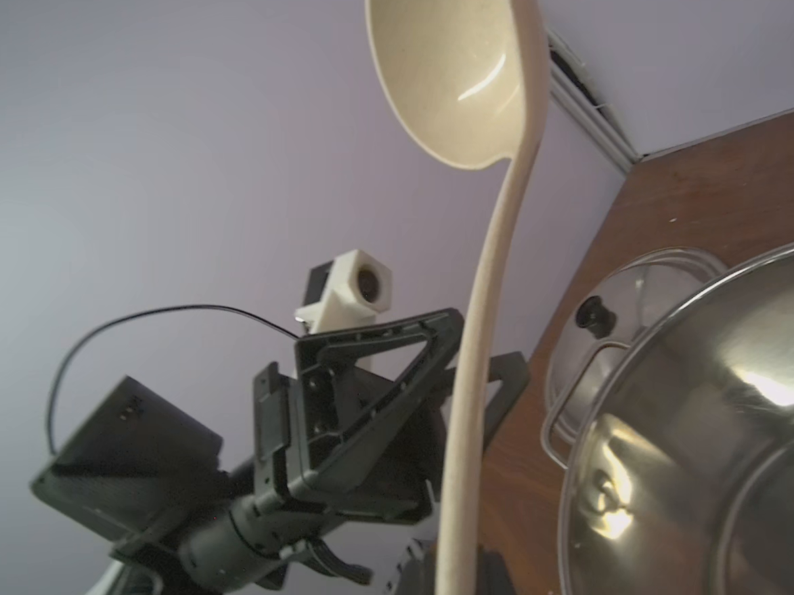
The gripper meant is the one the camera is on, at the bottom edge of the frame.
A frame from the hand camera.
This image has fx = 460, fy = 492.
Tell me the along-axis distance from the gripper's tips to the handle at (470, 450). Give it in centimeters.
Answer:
About 1.1 centimeters
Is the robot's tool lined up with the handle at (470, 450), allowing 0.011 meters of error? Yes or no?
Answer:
No
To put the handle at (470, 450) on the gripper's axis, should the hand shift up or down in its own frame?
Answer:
Up
